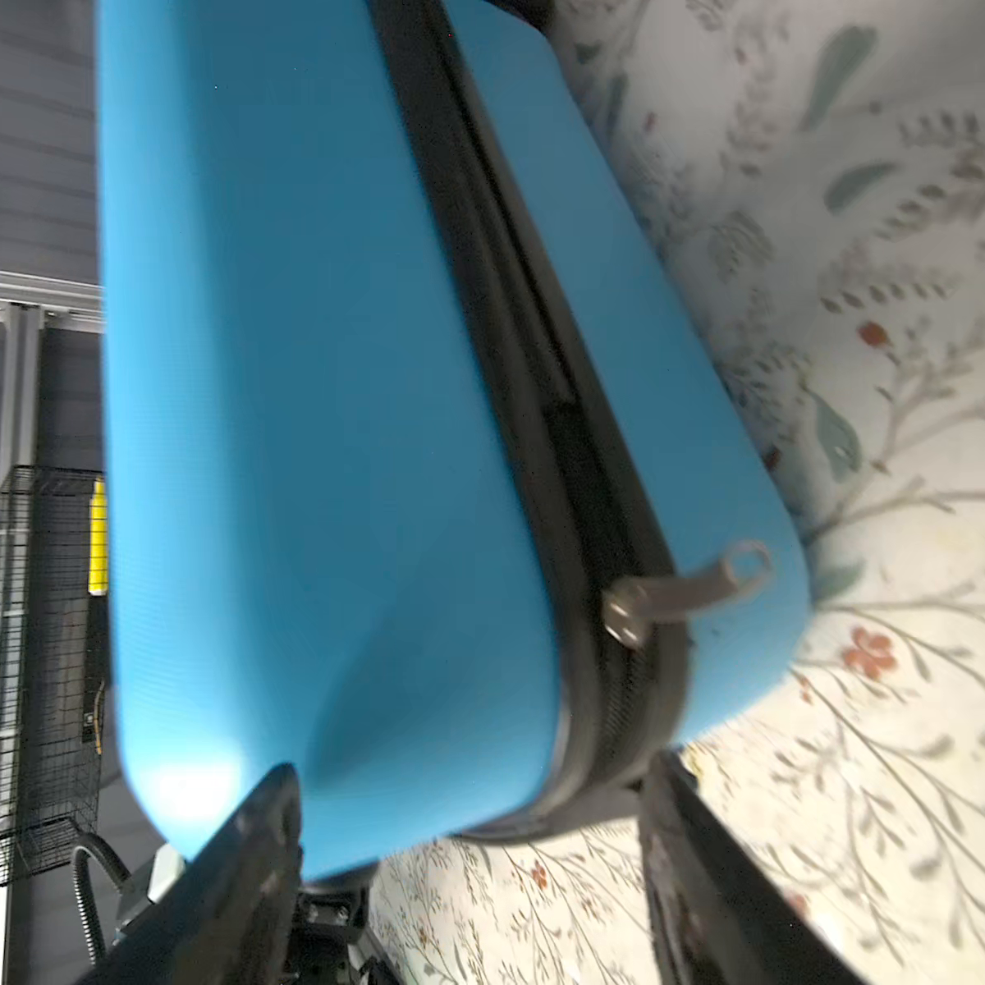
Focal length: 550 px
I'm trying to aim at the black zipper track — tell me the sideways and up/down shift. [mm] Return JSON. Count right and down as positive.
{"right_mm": 28, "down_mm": -23}
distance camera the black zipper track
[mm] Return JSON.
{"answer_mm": 139}
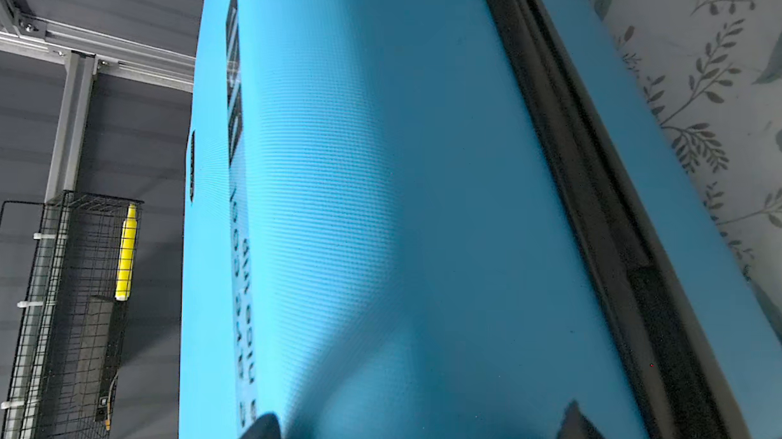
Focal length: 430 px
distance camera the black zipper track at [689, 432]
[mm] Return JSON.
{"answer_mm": 116}
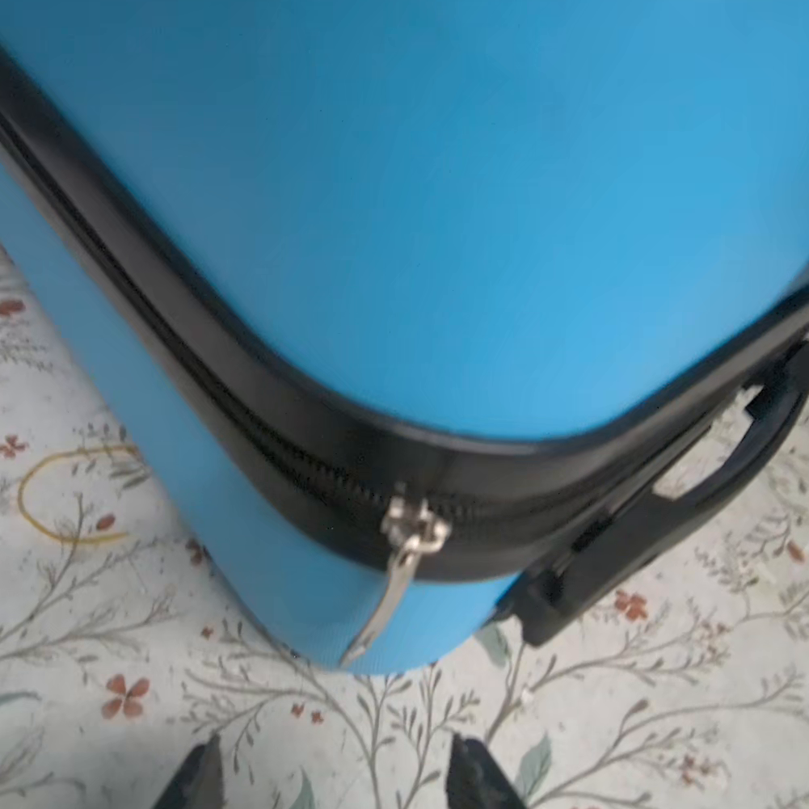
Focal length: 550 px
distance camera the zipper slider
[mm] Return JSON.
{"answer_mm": 93}
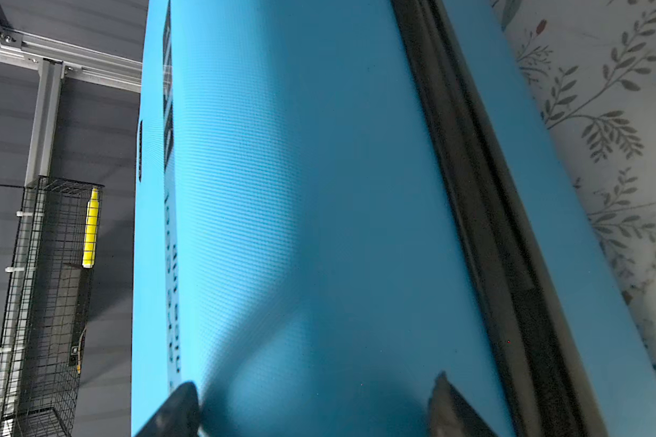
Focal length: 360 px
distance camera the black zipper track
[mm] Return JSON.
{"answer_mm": 112}
